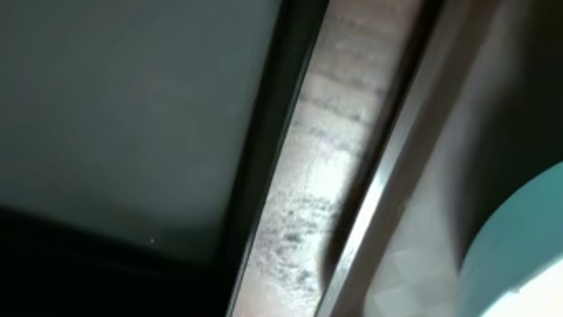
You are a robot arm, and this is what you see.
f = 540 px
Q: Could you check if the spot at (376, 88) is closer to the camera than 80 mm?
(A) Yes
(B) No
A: B
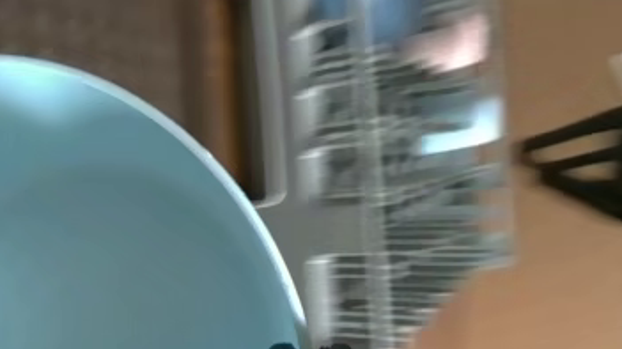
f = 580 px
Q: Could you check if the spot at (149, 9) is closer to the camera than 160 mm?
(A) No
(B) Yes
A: A
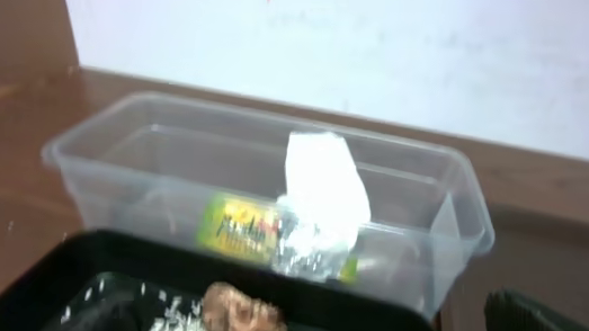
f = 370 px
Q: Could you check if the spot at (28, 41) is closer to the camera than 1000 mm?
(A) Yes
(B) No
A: A
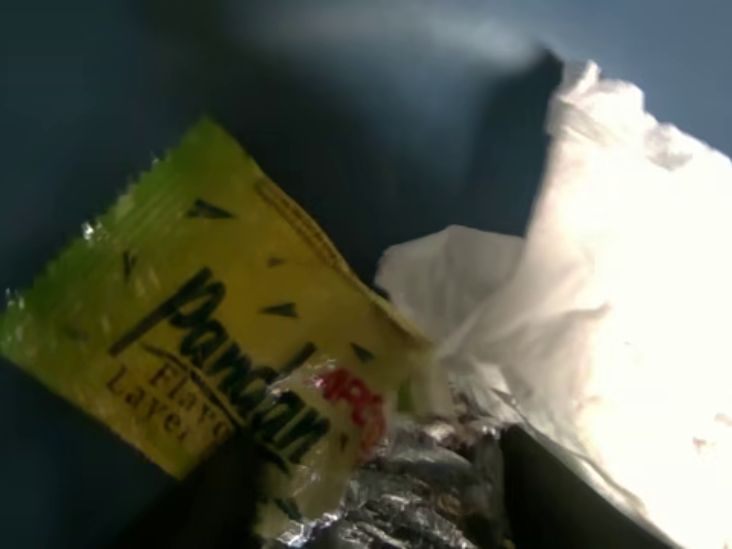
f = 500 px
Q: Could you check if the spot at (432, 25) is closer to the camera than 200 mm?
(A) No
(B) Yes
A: B
